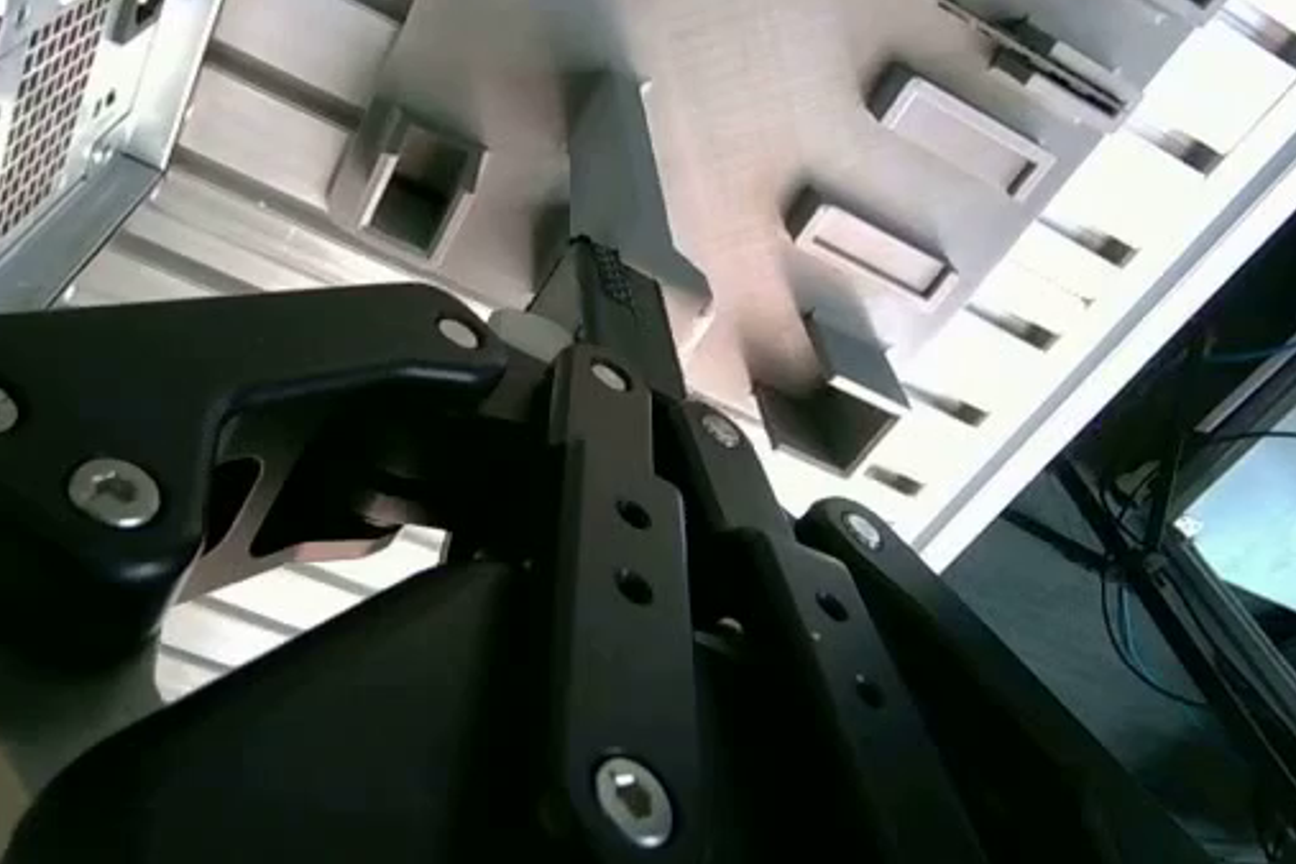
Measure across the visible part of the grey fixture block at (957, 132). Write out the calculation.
Actual size: about 6.1 cm
Edge pixels: (878, 87), (1040, 180)
Apparent size = sqrt((1040 - 878)^2 + (180 - 87)^2) = 187 px
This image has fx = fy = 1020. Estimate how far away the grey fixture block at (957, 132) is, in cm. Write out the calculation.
Distance = focal length * actual size / apparent size = 1020 * 6.1 / 187 = 33.3 cm
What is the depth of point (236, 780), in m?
0.063
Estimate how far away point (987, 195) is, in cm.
34.0
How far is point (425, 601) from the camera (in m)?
0.085
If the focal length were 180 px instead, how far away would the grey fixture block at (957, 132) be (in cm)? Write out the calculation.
Distance = focal length * actual size / apparent size = 180 * 6.1 / 187 = 5.9 cm
